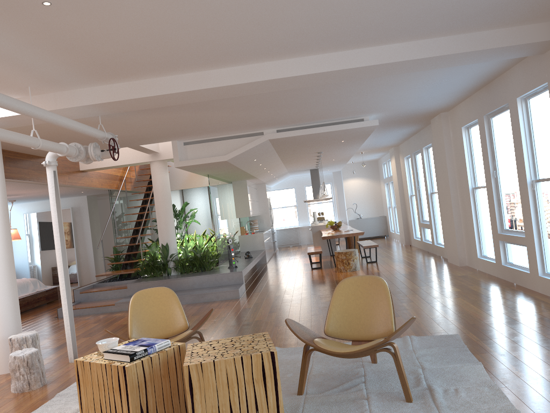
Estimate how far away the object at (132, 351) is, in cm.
314.5
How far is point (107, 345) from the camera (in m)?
3.20
